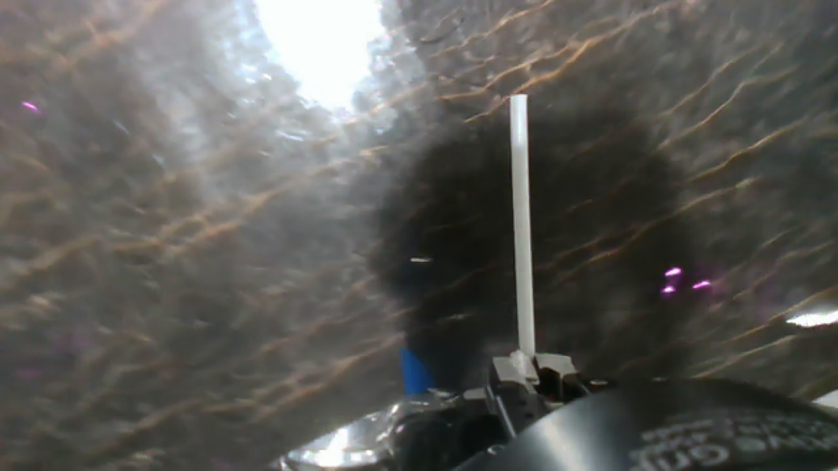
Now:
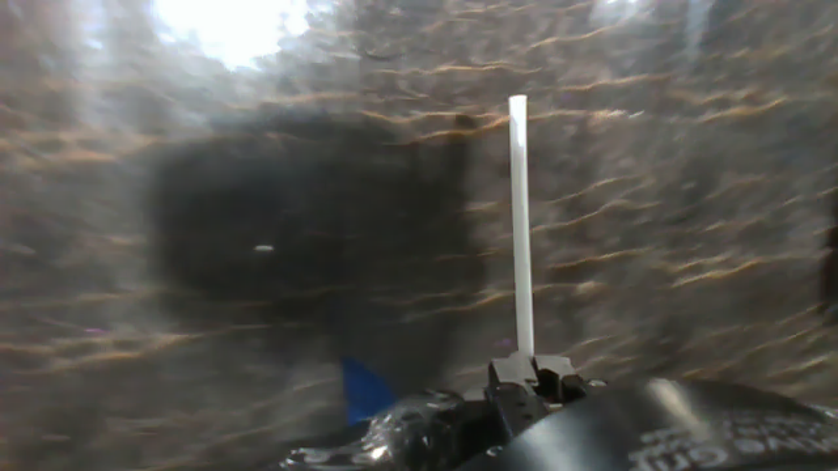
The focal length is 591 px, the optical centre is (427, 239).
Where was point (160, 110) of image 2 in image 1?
[264, 166]
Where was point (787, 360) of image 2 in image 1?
out of view
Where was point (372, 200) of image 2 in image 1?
[478, 179]
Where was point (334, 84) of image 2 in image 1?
[403, 82]
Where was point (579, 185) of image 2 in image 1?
[692, 83]
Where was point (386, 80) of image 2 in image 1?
[448, 58]
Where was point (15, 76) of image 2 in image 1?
[142, 182]
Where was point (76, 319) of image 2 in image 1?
[262, 370]
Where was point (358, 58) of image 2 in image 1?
[413, 49]
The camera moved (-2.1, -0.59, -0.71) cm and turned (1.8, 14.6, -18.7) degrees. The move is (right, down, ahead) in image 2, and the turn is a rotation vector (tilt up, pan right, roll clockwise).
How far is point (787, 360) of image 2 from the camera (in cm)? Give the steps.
In image 1: out of view, so can't triangulate
Depth by eye ≈ 62.0 cm
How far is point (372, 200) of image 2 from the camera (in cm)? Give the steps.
In image 1: (478, 179)
Lens distortion: small
Corrected for the turn = (478, 179) rotated by (-1.8, -14.6, 18.7) degrees = (343, 192)
Shift in x = 343 - 372 = -29 px
Pixels from centre = 343 - 427 = -84 px
Depth = (focal length × move right - pixels from centre × move ahead) / shift = (591 × (-2.1) - (-84) × (-0.71)) / (-29) = (-1241.1 - 59.64) / (-29) = -1300.74 / (-29) = 44.9 cm
